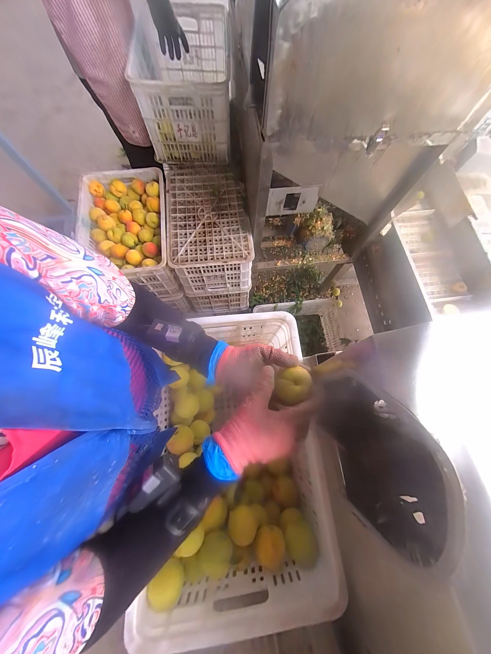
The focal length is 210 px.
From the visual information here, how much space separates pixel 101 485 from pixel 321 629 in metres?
0.52

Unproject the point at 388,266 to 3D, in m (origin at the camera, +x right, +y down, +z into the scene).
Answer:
(0.813, -0.346, 1.179)

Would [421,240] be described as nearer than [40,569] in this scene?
No

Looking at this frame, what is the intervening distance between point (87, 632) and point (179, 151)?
1260mm

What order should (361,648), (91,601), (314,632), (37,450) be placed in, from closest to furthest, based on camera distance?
(37,450) < (91,601) < (361,648) < (314,632)

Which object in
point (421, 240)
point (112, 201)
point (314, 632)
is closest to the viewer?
point (314, 632)

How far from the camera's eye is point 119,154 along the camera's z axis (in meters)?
2.00

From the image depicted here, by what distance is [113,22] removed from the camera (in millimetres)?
655

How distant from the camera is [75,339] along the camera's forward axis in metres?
0.20

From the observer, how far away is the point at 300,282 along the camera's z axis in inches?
62.61

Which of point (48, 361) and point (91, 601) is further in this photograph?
point (91, 601)

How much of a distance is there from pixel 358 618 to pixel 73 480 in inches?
19.17

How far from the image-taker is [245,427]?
10.70 inches

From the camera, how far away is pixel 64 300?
203mm

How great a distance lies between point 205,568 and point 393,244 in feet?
4.72

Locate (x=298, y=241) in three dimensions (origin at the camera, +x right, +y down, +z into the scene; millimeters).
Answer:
(291, -465, 1132)

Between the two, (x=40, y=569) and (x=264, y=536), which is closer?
(x=40, y=569)

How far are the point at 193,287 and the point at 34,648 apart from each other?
95.4 centimetres

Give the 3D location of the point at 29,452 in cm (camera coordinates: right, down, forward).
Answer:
(-14.9, 8.7, 14.3)

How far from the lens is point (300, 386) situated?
11.99 inches

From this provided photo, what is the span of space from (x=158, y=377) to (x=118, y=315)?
0.356ft

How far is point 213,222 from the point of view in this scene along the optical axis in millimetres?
883

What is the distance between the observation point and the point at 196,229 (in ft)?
2.86
